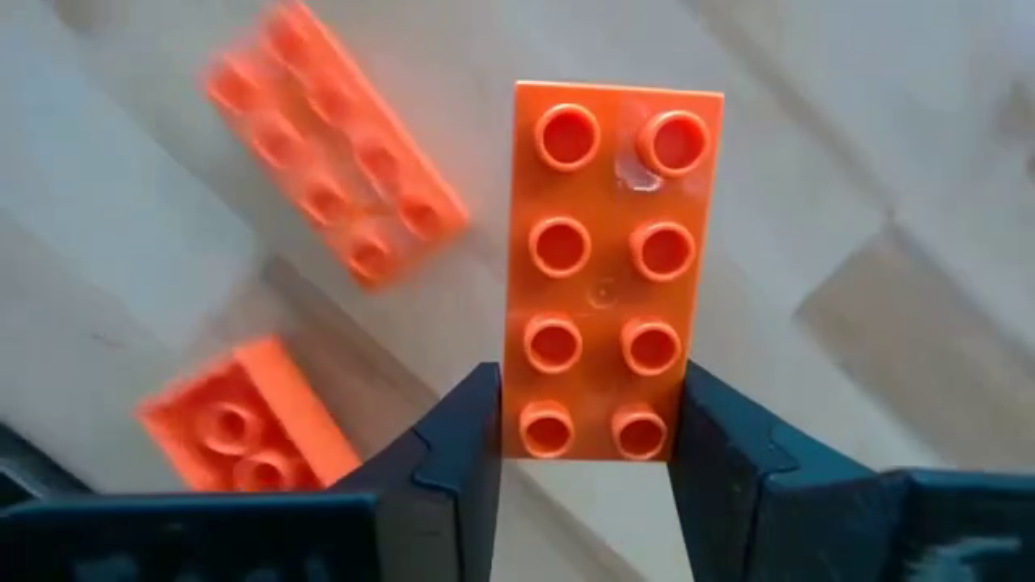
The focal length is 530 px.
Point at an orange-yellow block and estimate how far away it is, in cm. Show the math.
Position in the image: (293, 94)
Endpoints: (250, 40), (422, 256)
Span in the image = √((422 − 250)² + (256 − 40)²) = 276 px
Physical span ≈ 6.1 cm
Distance from the camera = focal length × physical span ÷ span in the image = 530 × 6.1 ÷ 276 = 11.7 cm
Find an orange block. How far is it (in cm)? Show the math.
Position in the image: (616, 144)
Endpoints: (604, 457), (619, 87)
Span in the image = √((619 − 604)² + (457 − 87)²) = 370 px
Physical span ≈ 6.1 cm
Distance from the camera = focal length × physical span ÷ span in the image = 530 × 6.1 ÷ 370 = 8.7 cm
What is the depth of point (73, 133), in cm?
13.8
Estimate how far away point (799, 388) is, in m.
0.152
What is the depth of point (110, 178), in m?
0.140
